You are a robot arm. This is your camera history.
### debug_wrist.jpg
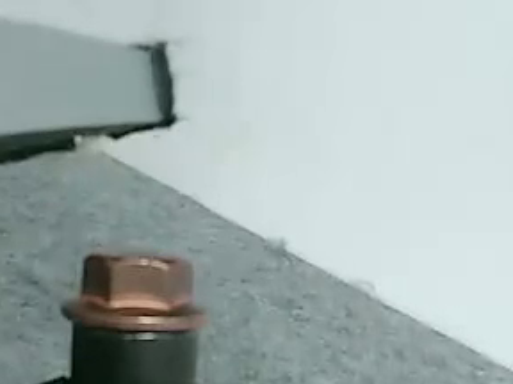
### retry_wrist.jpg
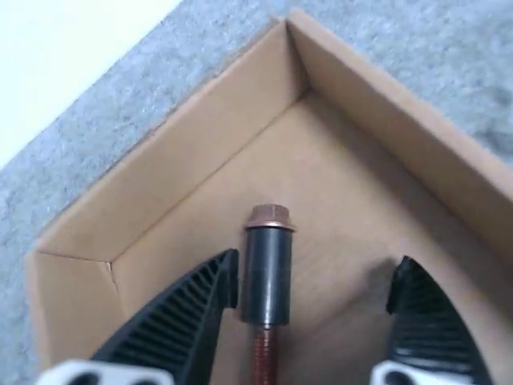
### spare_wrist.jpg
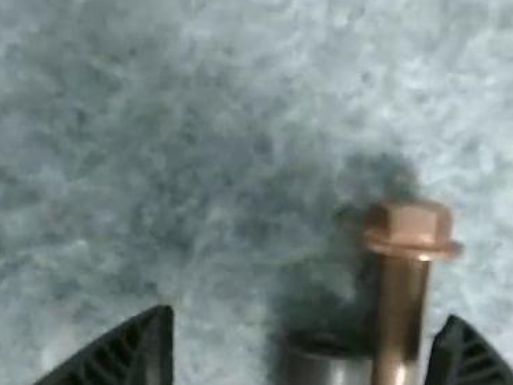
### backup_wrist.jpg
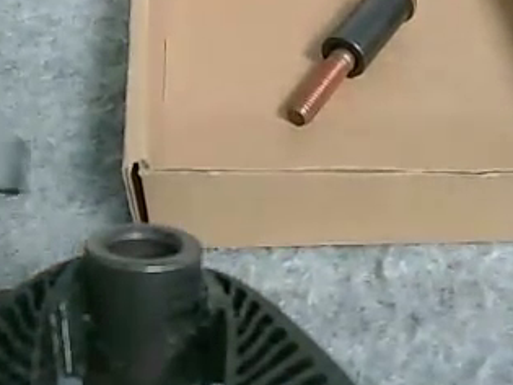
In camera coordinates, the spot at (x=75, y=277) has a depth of 11.3 cm.
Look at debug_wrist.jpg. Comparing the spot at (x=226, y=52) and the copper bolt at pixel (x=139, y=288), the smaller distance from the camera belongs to the copper bolt at pixel (x=139, y=288).
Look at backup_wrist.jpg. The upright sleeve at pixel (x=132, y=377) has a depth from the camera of 11.3 cm.
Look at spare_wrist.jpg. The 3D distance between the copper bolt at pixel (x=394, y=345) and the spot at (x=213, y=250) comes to 4.1 cm.
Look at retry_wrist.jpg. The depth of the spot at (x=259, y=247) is 13.7 cm.
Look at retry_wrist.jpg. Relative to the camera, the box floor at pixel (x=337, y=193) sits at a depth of 14.9 cm.
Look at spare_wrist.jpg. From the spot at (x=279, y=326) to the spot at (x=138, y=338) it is 3.4 cm.
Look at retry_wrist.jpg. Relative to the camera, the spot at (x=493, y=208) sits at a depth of 9.8 cm.
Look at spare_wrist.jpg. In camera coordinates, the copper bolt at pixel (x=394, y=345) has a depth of 12.4 cm.
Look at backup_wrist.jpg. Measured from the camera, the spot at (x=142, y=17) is 22.8 cm away.
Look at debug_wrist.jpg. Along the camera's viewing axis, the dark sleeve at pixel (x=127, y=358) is 10.9 cm out.
